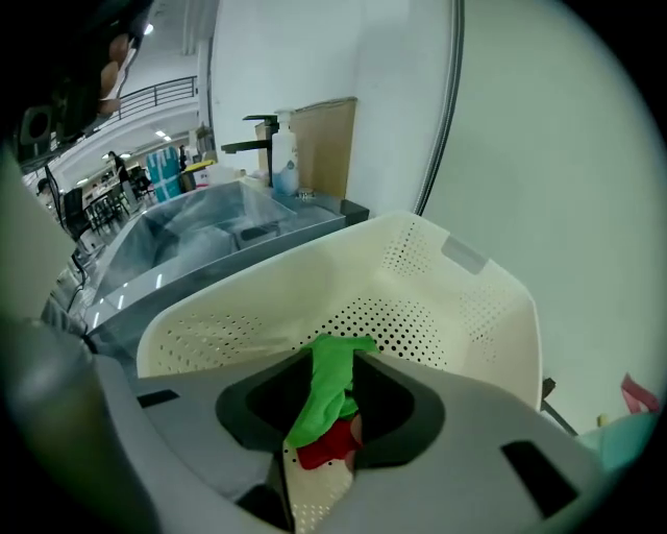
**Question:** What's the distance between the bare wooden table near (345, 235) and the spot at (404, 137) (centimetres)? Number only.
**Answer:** not found

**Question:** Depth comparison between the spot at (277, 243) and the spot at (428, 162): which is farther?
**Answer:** spot at (428, 162)

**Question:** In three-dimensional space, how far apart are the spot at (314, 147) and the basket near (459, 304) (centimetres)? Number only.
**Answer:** 45.6

